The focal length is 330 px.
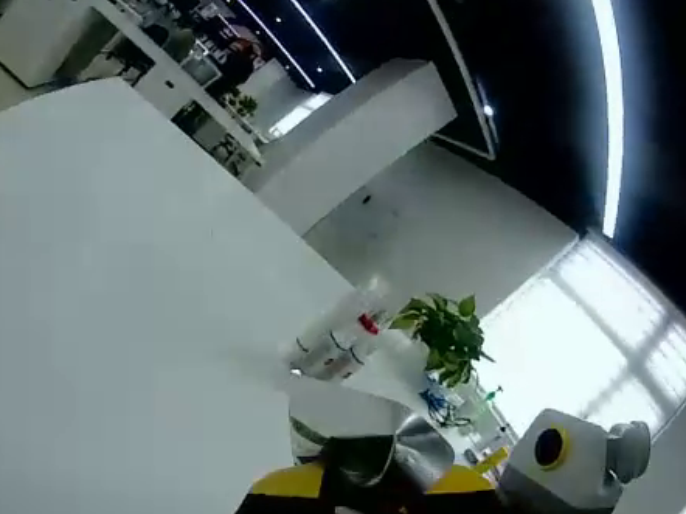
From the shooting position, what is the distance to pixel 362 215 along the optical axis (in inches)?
150.02

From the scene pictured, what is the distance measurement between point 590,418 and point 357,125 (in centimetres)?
304.7

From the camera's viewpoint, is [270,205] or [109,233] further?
[270,205]

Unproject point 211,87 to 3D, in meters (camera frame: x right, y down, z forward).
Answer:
(-1.519, -2.006, 3.229)

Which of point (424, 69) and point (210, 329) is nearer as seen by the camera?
point (210, 329)

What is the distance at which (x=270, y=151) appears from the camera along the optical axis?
303.2cm

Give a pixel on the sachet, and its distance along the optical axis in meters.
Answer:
(356,440), 0.090 meters

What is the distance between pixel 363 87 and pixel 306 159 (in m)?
0.926

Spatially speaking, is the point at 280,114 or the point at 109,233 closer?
the point at 109,233

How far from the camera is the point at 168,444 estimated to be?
0.189 meters

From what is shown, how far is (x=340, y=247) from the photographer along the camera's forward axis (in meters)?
3.716

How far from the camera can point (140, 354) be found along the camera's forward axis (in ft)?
0.774

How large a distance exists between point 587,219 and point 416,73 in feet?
6.794

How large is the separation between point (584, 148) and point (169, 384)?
295.9 centimetres

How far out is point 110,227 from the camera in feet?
1.034

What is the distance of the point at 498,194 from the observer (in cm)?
309.7

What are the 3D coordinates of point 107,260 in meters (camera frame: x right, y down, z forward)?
(-0.244, -0.008, 0.277)

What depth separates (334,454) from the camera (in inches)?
3.56
